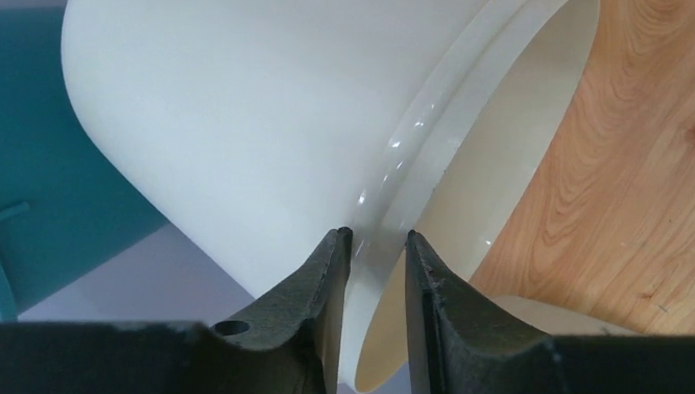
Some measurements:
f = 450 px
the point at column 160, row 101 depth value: 19.6 centimeters
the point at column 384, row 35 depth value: 14.7 centimeters
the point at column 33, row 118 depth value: 30.8 centimeters
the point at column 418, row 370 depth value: 11.3 centimeters
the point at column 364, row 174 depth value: 14.4 centimeters
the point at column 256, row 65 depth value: 16.7 centimeters
